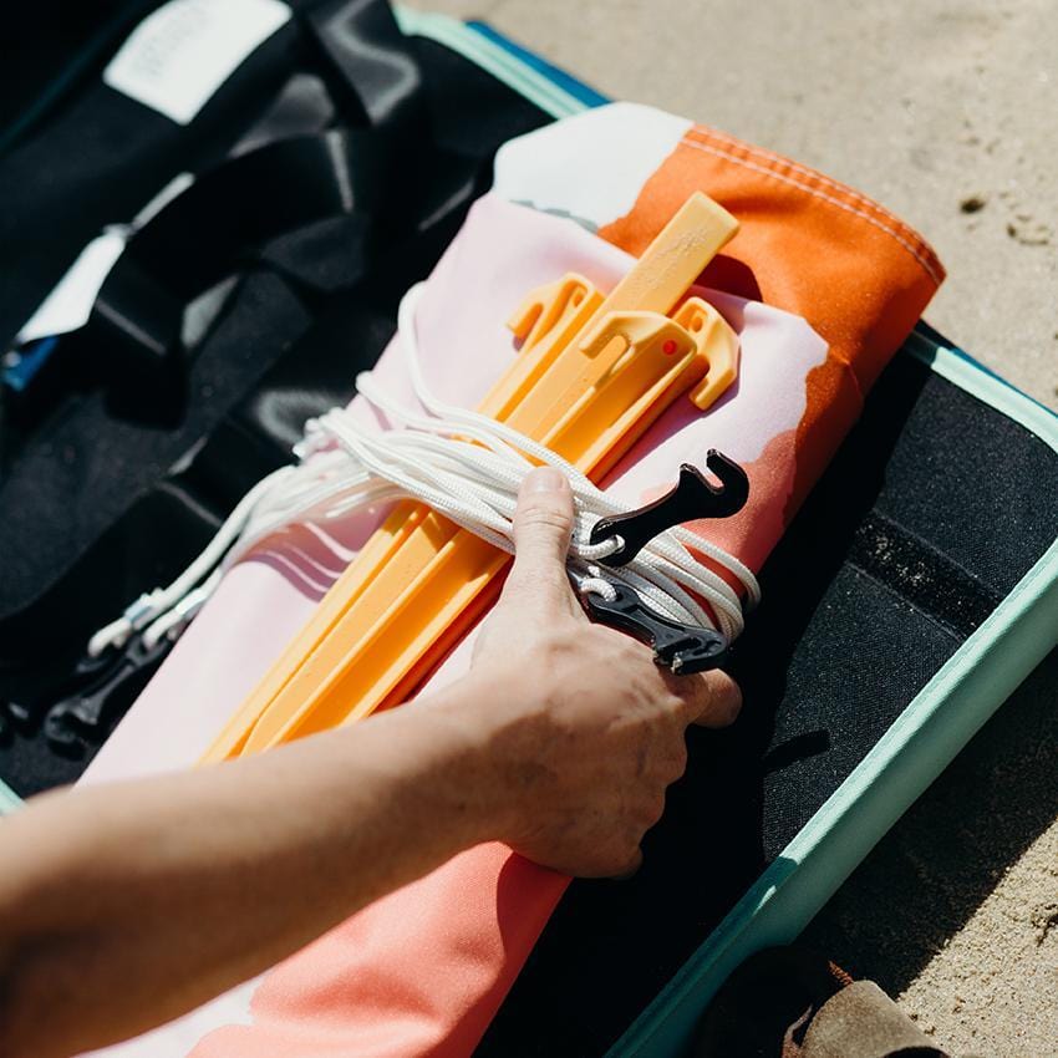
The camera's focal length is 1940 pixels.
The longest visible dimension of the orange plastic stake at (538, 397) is 27.4 cm.
